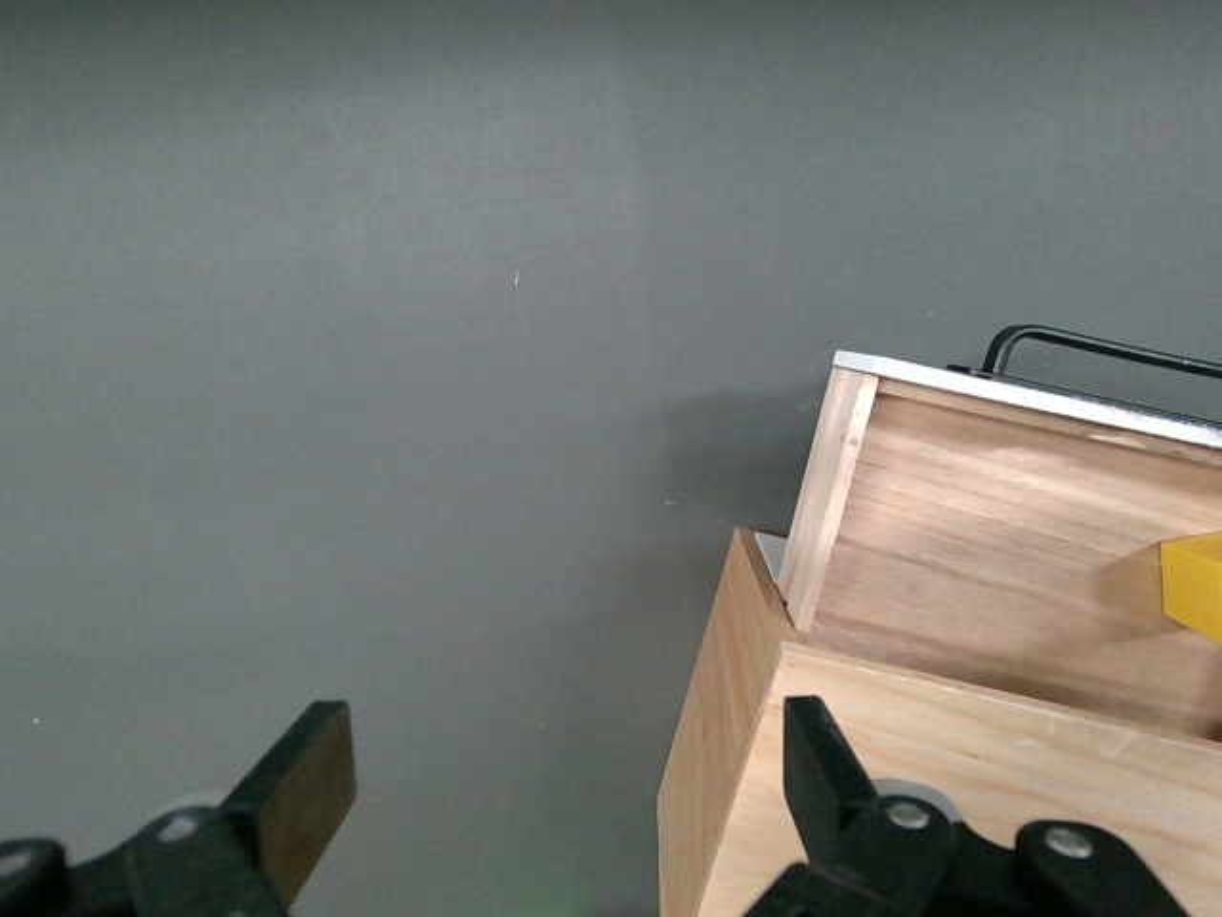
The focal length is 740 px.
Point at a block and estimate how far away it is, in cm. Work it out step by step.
Pixel: (1190, 558)
Edge pixels: (1191, 537), (1191, 629)
Apparent span = 629 - 537 = 92 px
Actual span ≈ 5.3 cm
Depth = focal length * actual span / apparent span = 740 * 5.3 / 92 = 42.6 cm
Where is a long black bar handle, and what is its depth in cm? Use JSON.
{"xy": [1066, 339], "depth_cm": 39.9}
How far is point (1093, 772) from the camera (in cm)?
39.0
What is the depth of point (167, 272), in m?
0.553
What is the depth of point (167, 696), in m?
0.641
